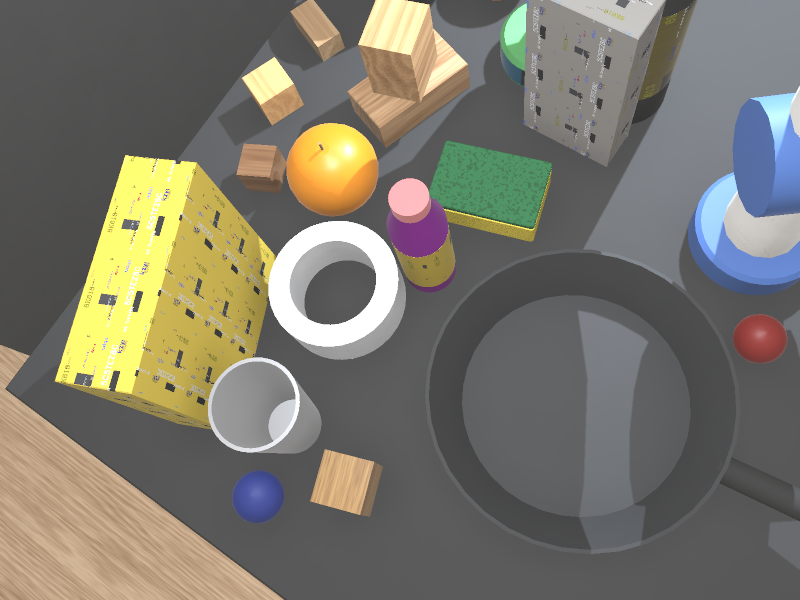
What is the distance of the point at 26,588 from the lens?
1335mm

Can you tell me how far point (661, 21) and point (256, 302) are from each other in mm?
401

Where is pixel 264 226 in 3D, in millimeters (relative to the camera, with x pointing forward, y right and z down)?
(715, -131, -71)

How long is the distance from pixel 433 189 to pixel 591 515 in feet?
1.000

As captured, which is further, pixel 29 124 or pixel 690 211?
pixel 29 124

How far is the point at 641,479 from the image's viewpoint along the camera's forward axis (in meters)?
0.593

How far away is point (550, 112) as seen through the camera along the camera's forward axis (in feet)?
2.162

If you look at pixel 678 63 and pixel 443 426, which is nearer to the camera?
pixel 443 426

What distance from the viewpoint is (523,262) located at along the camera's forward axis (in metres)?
0.620

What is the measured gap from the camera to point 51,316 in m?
1.032

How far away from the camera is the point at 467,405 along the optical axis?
2.069ft

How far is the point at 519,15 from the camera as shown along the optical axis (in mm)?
705

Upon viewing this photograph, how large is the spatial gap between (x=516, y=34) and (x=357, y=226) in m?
0.242

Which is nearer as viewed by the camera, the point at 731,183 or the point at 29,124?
the point at 731,183

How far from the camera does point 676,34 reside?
57.8cm

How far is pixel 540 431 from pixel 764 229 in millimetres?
233

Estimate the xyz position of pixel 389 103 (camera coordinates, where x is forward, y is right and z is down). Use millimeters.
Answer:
(693, -10, -183)
